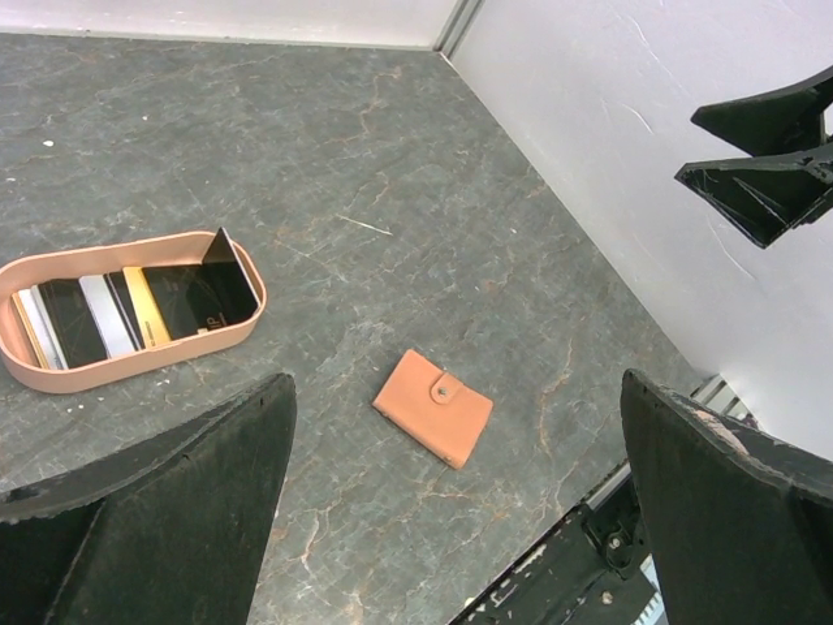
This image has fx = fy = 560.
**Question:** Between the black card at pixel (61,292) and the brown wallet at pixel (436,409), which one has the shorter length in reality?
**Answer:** The black card

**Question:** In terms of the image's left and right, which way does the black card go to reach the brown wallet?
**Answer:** Right

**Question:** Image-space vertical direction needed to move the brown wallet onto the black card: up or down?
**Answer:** Up

